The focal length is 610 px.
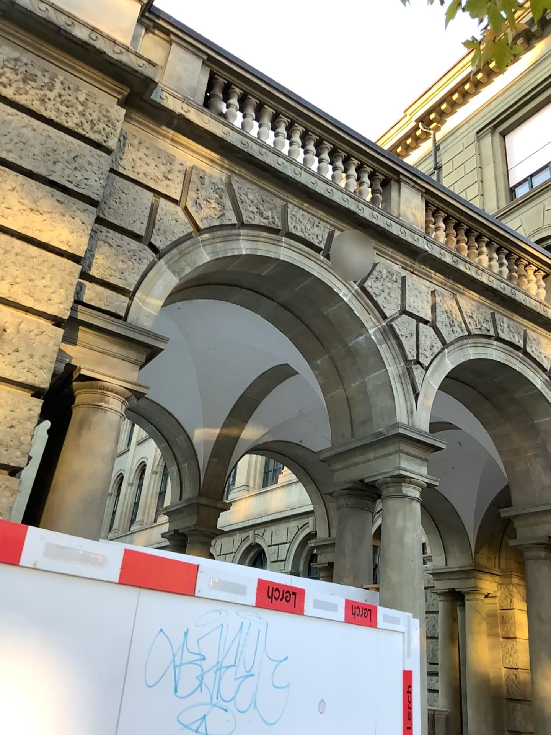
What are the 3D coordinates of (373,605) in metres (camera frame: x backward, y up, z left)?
(-4.48, -1.80, -0.72)

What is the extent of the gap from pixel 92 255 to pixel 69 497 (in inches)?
67.2

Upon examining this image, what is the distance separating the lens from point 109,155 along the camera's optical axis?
476 centimetres

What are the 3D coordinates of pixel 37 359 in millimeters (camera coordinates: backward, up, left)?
(-3896, 7, 1512)

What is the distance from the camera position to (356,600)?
4.27 meters

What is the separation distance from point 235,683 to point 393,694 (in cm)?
197

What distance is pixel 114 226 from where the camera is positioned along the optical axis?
4684 millimetres

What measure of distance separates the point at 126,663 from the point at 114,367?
2184 mm

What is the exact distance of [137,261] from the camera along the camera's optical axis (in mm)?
4805

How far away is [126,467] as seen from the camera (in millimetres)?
4289

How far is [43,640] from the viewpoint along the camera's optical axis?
7.69ft

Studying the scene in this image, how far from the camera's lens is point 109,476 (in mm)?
4191

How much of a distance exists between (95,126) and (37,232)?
114 cm

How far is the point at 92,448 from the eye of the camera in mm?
4180

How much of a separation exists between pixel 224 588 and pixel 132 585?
0.63 meters

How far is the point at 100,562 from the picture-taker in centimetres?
259

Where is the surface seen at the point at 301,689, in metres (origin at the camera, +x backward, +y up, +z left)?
(-3.64, -1.96, -0.16)
